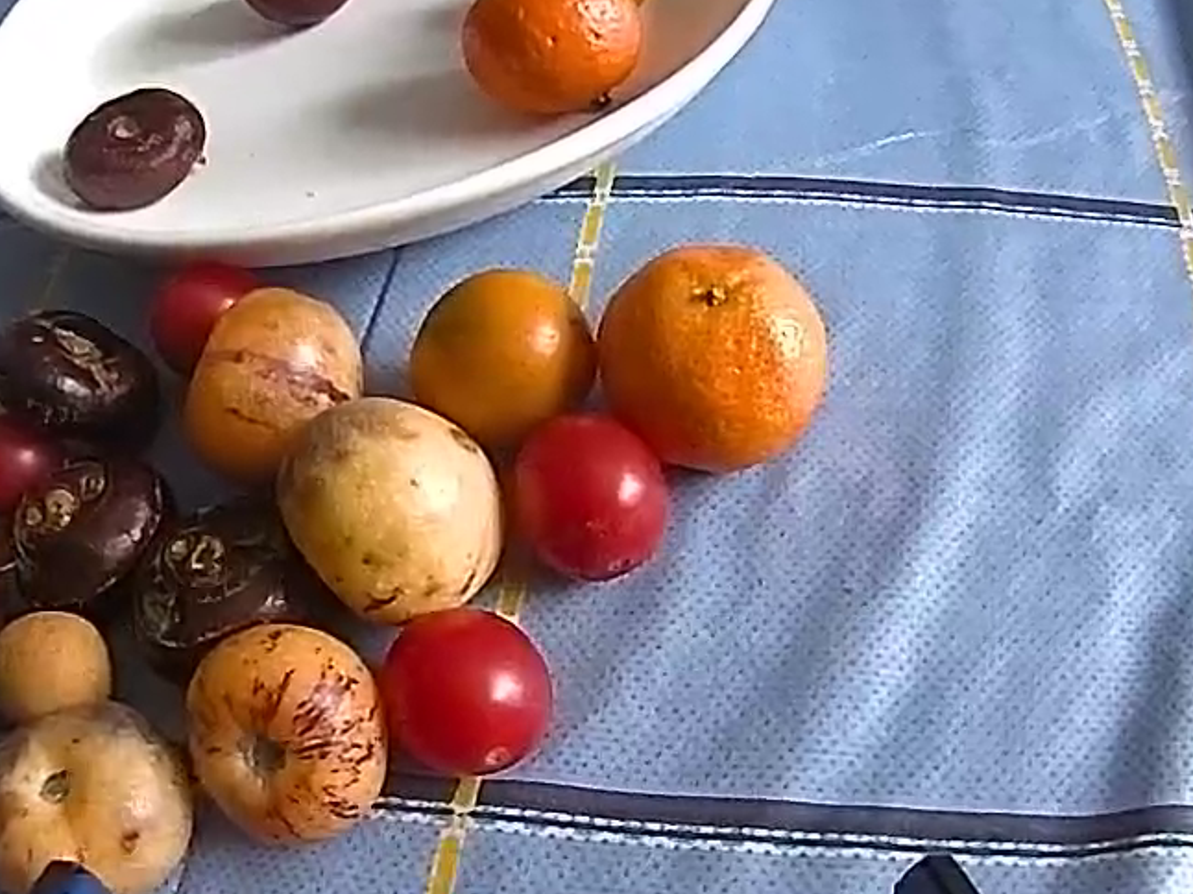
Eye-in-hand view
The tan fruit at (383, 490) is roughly 39 mm across.
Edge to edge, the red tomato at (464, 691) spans 30 mm.
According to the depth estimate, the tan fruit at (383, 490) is 206 mm from the camera.
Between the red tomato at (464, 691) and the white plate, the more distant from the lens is the white plate.
